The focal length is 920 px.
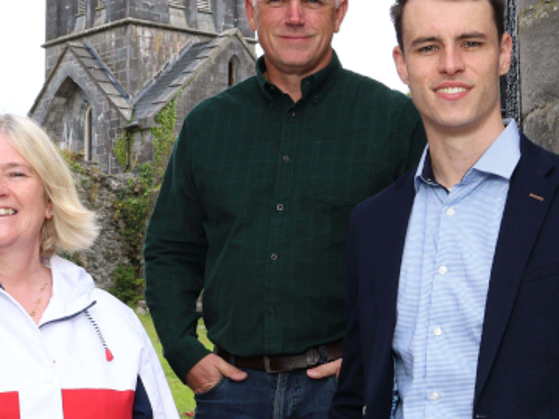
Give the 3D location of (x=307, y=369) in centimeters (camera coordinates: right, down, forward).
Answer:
(8, 48, 279)

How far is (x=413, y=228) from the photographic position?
2.20 m

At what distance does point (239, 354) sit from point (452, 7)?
1290mm

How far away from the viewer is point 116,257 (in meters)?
19.7

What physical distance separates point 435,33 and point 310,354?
1.11 metres

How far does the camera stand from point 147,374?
230cm

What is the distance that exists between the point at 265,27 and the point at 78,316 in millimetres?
1189

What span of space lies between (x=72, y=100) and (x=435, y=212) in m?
26.4

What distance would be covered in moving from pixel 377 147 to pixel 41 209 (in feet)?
3.57

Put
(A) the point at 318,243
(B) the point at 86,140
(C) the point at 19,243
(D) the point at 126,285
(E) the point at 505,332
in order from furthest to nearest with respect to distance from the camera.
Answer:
(B) the point at 86,140 → (D) the point at 126,285 → (A) the point at 318,243 → (C) the point at 19,243 → (E) the point at 505,332

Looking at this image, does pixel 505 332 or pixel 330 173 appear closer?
pixel 505 332

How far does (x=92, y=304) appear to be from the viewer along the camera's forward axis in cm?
229

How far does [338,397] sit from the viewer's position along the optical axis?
242cm

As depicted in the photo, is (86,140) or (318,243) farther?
(86,140)

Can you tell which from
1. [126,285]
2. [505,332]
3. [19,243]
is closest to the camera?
[505,332]

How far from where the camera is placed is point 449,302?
2.03 metres

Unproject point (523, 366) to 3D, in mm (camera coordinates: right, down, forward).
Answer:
(500, 322, 1902)

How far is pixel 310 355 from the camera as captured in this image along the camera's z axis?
2.80 m

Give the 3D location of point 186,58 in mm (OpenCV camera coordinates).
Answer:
(-2806, -4534, 27693)

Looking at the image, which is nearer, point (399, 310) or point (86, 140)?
point (399, 310)

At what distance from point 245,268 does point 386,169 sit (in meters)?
0.54

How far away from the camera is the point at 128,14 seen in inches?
1079

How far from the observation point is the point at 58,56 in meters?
28.9
